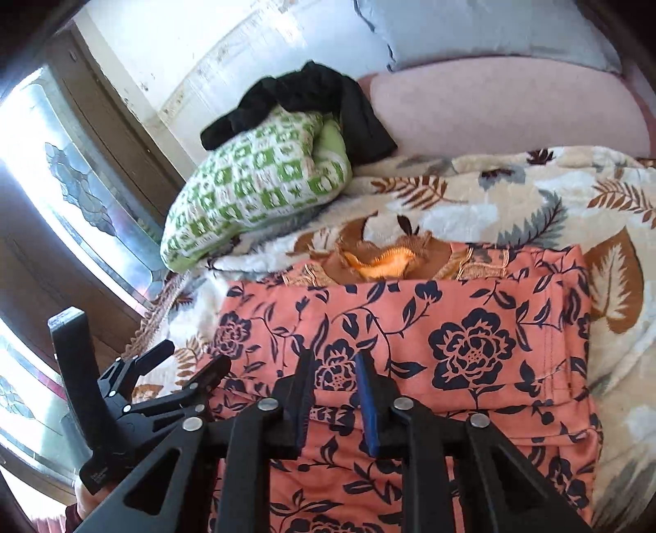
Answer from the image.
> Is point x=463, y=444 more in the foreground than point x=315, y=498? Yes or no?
Yes.
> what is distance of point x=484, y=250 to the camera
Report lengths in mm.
Estimated at 248 mm.
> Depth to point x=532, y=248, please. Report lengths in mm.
I'd estimate 217 mm.
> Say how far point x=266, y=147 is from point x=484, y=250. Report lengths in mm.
~390 mm
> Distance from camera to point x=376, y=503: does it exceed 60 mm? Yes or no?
Yes.
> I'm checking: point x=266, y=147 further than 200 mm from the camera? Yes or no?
Yes.
